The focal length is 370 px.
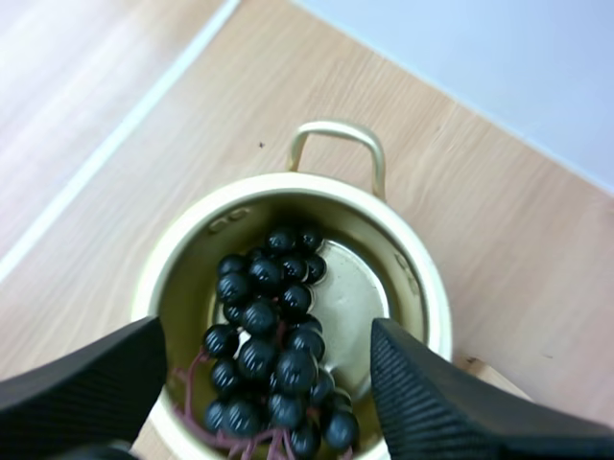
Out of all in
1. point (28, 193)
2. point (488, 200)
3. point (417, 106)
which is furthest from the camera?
point (28, 193)

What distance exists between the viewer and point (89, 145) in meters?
0.309

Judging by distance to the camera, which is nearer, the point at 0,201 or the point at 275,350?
the point at 275,350

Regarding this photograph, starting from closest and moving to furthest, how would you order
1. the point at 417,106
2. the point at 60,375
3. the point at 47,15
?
the point at 60,375 < the point at 417,106 < the point at 47,15

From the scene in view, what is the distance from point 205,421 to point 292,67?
0.262 m

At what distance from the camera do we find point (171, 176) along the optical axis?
294 millimetres

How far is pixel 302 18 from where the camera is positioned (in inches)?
12.28

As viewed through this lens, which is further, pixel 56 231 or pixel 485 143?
pixel 56 231

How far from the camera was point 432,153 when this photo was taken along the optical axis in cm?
27.5

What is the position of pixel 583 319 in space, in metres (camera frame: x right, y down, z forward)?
(0.177, 0.056, 0.240)

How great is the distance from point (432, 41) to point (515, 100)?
0.078 m

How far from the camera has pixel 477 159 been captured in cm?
27.0

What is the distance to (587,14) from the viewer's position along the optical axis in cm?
27.6

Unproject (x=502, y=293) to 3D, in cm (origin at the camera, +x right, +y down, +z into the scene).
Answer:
(12.8, 4.1, 24.9)

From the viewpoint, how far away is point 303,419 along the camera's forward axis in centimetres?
18.3

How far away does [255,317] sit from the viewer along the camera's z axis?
0.623ft

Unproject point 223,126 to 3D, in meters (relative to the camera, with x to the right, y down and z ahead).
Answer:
(-0.071, -0.087, 0.299)

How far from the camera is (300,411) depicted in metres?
0.180

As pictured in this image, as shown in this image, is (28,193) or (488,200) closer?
(488,200)

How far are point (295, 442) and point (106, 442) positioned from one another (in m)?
0.116

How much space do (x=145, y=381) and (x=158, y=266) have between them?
0.359 ft

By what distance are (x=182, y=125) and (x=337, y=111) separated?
0.415ft

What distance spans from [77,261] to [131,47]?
192 millimetres
